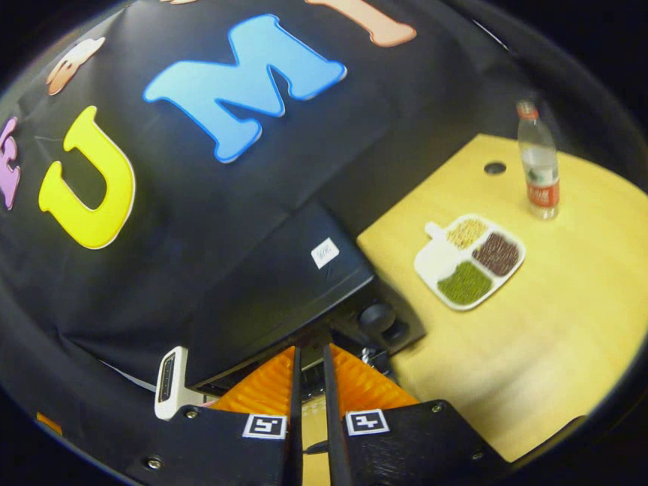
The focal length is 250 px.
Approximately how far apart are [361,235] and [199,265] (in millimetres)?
396

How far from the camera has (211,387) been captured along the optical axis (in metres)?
0.270

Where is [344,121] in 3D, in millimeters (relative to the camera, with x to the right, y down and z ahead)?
(46, -274, 423)

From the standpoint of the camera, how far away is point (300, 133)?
415mm

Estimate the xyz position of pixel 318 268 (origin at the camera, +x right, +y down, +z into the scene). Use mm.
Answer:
(-6, 33, 276)

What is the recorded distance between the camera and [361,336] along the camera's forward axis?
0.260m

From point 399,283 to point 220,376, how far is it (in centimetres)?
34.4

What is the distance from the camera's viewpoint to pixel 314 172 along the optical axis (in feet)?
1.518

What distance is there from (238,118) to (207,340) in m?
0.443

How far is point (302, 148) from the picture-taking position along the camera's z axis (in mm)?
431

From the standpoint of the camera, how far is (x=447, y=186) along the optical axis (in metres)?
0.514

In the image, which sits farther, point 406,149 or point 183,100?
point 406,149

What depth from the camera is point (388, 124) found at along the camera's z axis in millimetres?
445

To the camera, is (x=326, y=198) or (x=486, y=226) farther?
(x=326, y=198)

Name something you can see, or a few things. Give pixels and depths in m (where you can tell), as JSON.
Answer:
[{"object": "sectioned plate", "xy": [469, 261], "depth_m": 0.337}, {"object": "wooden table", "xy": [557, 327]}]

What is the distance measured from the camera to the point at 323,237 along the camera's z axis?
0.318 meters

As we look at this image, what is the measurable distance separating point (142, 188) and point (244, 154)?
22.8 centimetres
